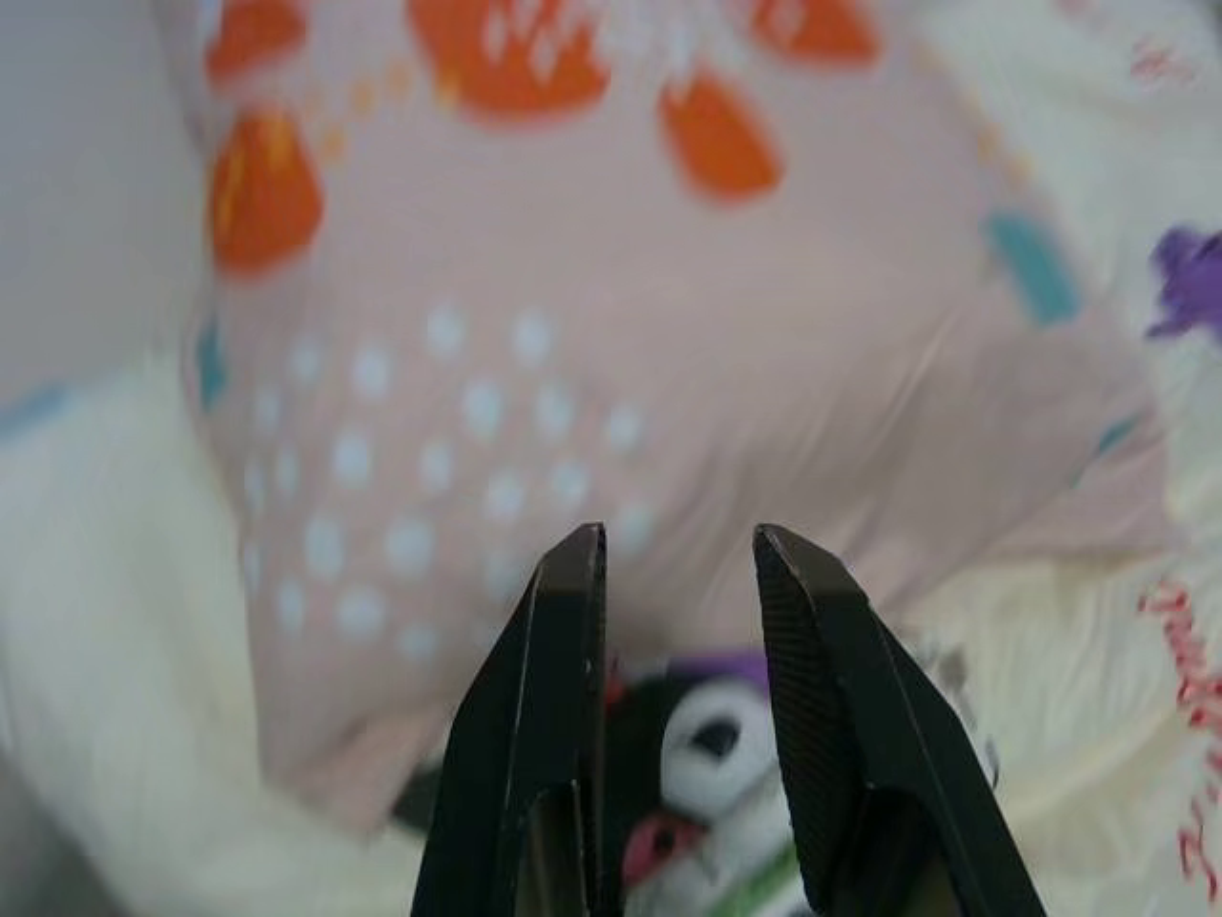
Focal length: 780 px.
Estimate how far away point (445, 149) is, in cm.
26.3
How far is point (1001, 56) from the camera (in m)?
0.539
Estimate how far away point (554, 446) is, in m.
0.235
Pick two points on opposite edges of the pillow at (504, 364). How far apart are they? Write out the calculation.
True span ~ 34.5 cm
Edge pixels: (200, 426), (1063, 253)
Span in the image = sqrt((1063 - 200)**2 + (426 - 253)**2) = 880 px
